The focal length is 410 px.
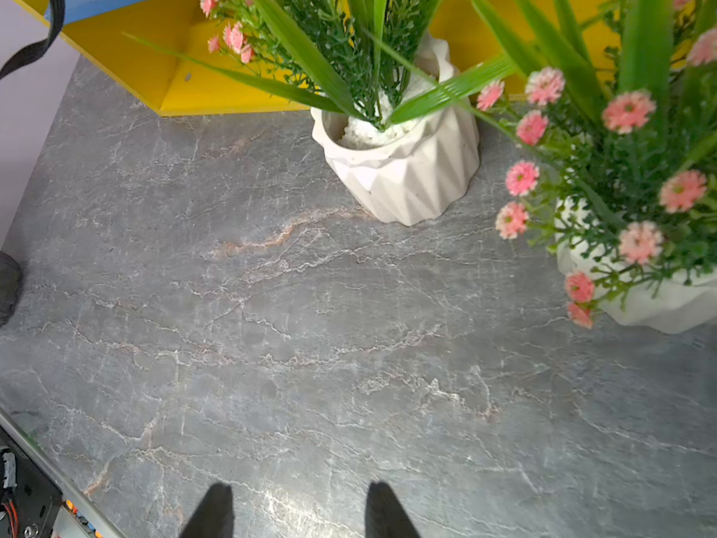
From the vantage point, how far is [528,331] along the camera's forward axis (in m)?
0.252

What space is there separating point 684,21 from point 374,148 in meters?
0.140

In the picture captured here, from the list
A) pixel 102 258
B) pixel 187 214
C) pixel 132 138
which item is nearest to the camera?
pixel 187 214

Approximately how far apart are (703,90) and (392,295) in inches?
7.34

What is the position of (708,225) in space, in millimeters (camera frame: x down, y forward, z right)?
(-11, 135, 98)

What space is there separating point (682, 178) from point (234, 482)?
0.298m

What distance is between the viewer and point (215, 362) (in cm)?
32.8

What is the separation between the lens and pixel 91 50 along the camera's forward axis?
35.7 cm

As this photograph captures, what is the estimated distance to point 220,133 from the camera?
40.2 cm

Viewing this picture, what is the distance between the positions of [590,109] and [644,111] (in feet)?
0.116

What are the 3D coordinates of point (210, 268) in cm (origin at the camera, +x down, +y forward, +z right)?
(-0.1, 35.8, -13.6)

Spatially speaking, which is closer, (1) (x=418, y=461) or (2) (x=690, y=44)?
(2) (x=690, y=44)

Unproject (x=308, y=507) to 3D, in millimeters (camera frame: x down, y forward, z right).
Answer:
(148, 268, -34)

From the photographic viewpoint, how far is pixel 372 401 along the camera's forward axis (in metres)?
0.273

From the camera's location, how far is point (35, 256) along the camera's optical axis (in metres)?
0.486

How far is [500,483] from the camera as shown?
23.6 cm

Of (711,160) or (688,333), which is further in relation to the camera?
(688,333)

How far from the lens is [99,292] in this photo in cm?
41.2

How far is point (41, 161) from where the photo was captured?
0.549m

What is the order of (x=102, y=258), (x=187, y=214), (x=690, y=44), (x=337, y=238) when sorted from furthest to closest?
(x=102, y=258), (x=187, y=214), (x=337, y=238), (x=690, y=44)

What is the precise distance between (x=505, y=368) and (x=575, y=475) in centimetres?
5.7

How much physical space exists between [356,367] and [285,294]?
80 millimetres
